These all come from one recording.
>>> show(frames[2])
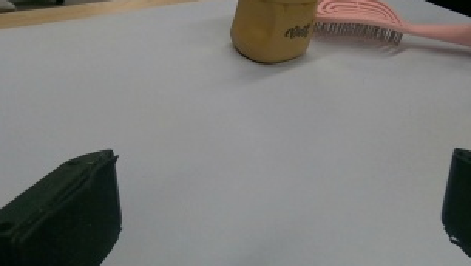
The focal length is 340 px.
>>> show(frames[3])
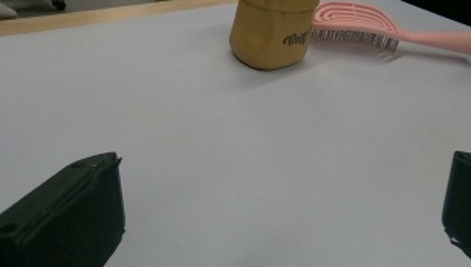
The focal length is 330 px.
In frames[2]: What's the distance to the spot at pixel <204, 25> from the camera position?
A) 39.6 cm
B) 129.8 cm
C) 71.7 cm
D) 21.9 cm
A
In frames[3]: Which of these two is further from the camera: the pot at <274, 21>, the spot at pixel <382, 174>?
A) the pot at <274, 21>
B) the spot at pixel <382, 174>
A
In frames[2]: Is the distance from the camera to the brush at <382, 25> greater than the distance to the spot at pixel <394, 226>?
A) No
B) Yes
B
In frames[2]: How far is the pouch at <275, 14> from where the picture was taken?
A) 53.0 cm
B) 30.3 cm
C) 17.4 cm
B
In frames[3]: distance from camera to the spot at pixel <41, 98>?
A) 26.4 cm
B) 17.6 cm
A
